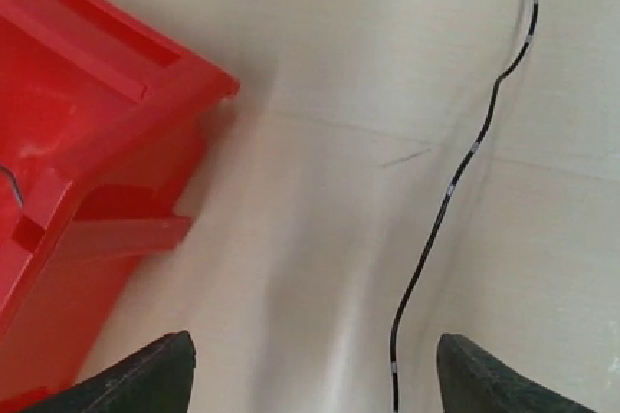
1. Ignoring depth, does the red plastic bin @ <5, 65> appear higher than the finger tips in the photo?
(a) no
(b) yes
b
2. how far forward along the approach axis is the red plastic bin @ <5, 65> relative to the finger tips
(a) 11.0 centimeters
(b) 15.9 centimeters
a
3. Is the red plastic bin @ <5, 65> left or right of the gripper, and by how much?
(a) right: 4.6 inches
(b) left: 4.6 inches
b
